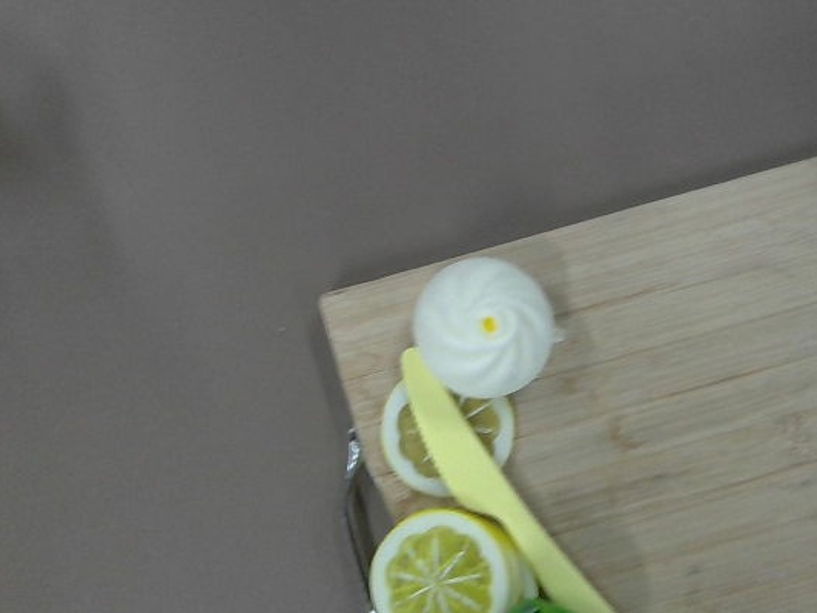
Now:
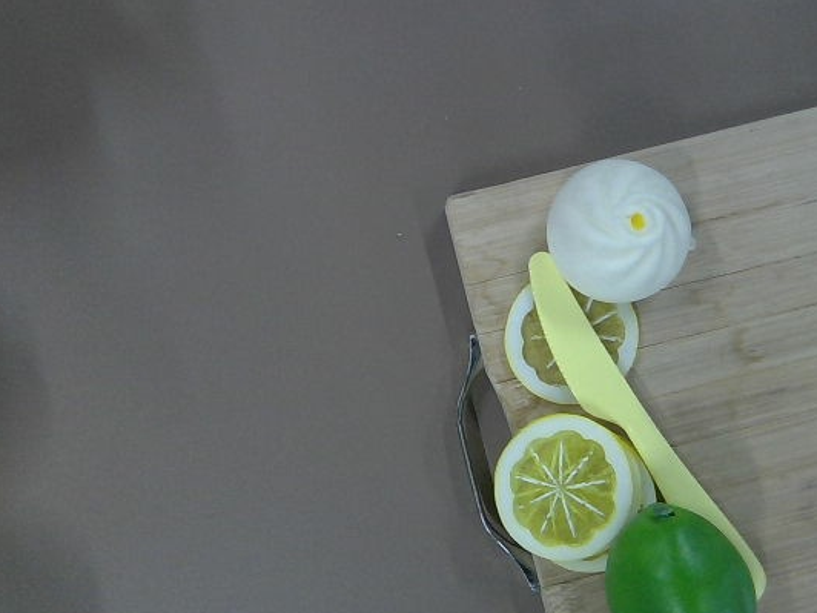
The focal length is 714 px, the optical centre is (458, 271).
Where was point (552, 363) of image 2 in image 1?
[428, 457]
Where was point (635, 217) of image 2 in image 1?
[486, 320]
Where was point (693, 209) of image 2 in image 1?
[562, 300]
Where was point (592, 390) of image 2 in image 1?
[466, 485]
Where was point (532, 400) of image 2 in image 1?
[410, 493]
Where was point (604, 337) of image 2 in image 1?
[479, 429]
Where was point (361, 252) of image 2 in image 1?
[249, 350]
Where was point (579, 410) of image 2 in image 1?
[456, 504]
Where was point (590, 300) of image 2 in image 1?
[461, 395]
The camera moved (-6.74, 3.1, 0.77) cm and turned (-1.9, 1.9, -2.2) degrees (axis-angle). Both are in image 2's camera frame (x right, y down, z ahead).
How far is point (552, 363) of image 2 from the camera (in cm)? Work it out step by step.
In image 1: (428, 457)
Lens distortion: small
Without the rotation = (428, 457) rotated by (1.9, -1.9, 2.2) degrees = (398, 431)
Shift in x = 398 - 552 = -154 px
Pixels from centre = 398 - 458 = -60 px
Depth = (focal length × move right - pixels from centre × move ahead) / shift = (714 × (-6.74) - (-60) × 0.77) / (-154) = (-4812.36 - (-46.2)) / (-154) = -4766.16 / (-154) = 30.9 cm
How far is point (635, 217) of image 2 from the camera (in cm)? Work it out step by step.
In image 1: (486, 320)
Lens distortion: small
Without the rotation = (486, 320) rotated by (1.9, -1.9, 2.2) degrees = (461, 297)
Shift in x = 461 - 635 = -174 px
Pixels from centre = 461 - 458 = 3 px
Depth = (focal length × move right - pixels from centre × move ahead) / shift = (714 × (-6.74) - 3 × 0.77) / (-174) = (-4812.36 - 2.31) / (-174) = -4814.67 / (-174) = 27.7 cm
